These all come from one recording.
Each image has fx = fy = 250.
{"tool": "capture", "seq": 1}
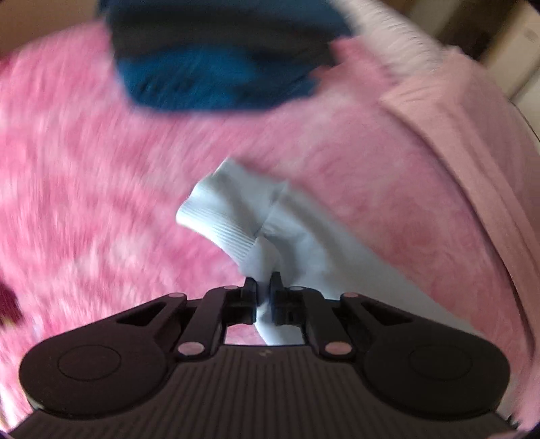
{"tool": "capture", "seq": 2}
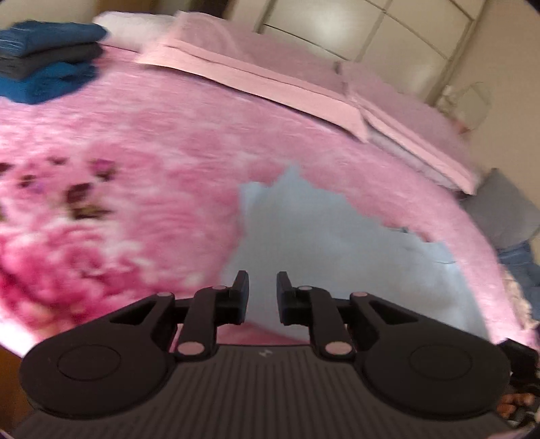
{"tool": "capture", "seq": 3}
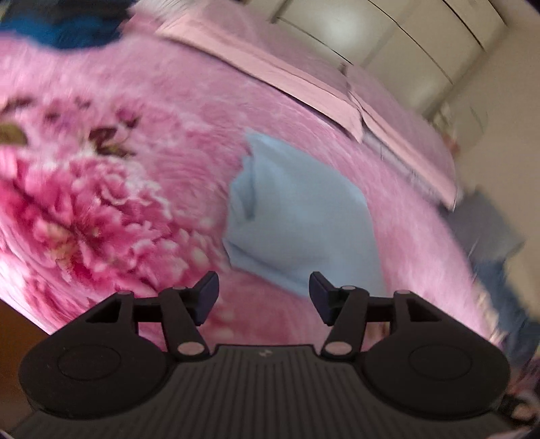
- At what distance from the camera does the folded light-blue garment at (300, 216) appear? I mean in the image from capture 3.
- approx. 27.1 centimetres
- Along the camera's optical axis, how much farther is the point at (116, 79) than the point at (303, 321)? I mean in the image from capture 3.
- approx. 7.0 centimetres
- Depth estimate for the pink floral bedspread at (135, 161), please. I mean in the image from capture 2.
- approx. 27.9 centimetres
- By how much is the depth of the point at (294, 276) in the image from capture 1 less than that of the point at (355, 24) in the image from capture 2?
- 119.6 centimetres
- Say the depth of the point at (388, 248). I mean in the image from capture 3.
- approx. 43.0 centimetres
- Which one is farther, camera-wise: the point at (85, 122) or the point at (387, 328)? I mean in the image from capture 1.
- the point at (85, 122)
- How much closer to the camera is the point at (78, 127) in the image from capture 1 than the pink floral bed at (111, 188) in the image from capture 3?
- 3.8 centimetres
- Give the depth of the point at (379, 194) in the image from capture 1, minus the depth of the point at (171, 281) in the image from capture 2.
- 4.8 centimetres
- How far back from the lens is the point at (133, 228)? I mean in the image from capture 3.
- approx. 18.3 centimetres
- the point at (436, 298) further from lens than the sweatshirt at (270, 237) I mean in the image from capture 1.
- yes
